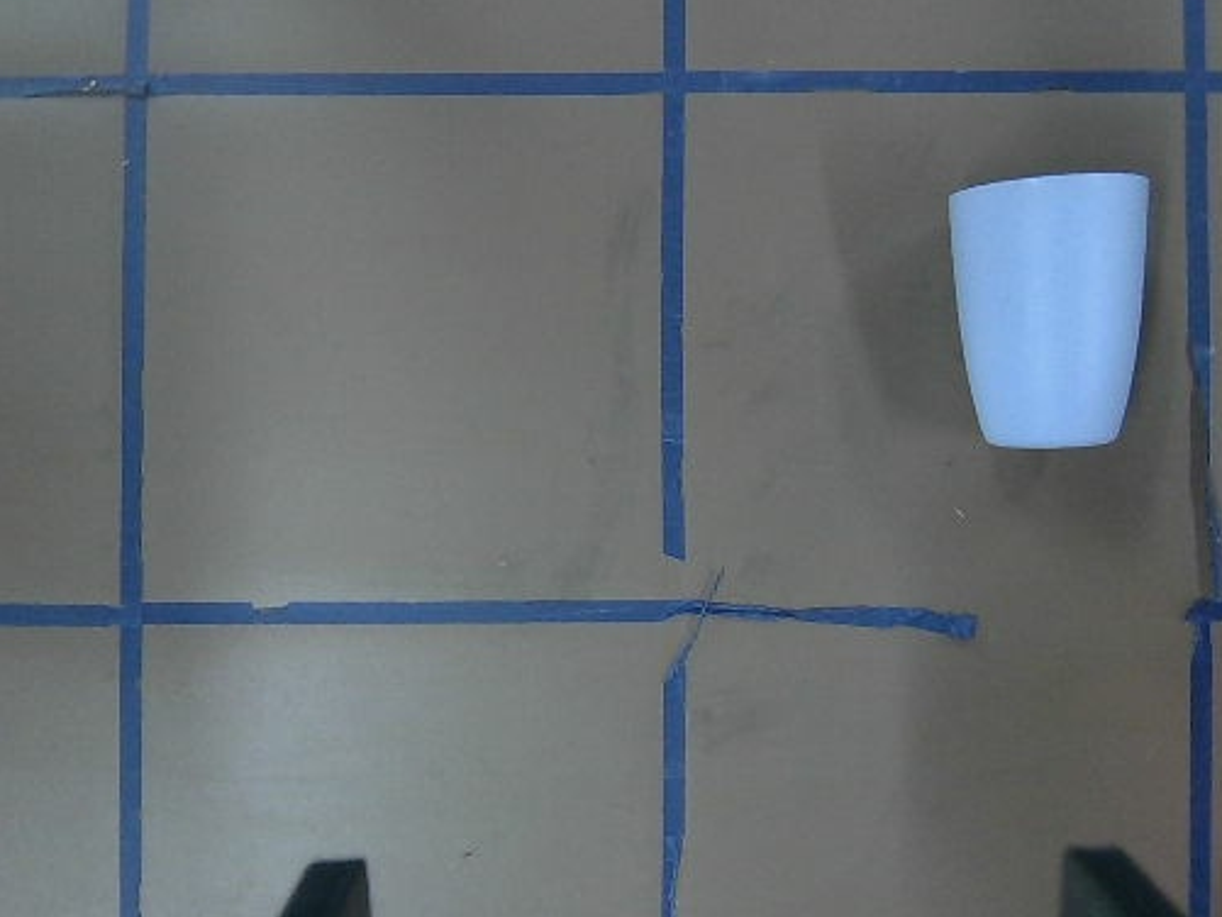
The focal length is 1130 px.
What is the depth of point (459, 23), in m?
0.51
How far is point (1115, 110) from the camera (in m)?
0.52
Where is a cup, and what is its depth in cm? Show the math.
Pixel: (1047, 308)
Endpoints: (1050, 174), (1050, 449)
Apparent size = 449 - 174 = 275 px
Physical size: about 10.9 cm
Distance from the camera = focal length * physical size / apparent size = 1130 * 10.9 / 275 = 44.8 cm
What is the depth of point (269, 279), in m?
0.51
